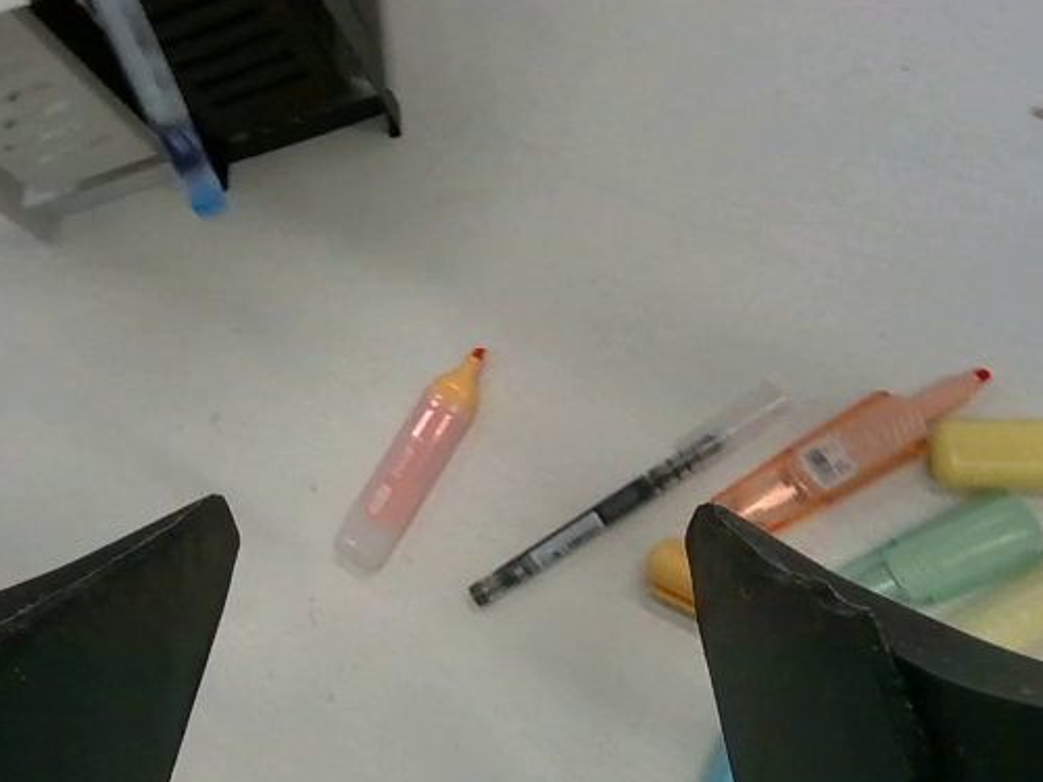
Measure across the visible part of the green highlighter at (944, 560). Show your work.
Physical size ≈ 2.5 cm
Opposite edges: (925, 521), (961, 592)
Size in the image = √((961 - 925)² + (592 - 521)²) = 80 px
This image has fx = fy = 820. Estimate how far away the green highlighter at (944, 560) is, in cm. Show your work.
Depth = focal length × physical size / size in the image = 820 × 2.5 / 80 = 25.6 cm
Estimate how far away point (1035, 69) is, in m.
0.329
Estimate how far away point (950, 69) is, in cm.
34.0
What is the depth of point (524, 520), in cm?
32.8
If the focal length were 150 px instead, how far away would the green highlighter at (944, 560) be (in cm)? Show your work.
Depth = focal length × physical size / size in the image = 150 × 2.5 / 80 = 4.7 cm
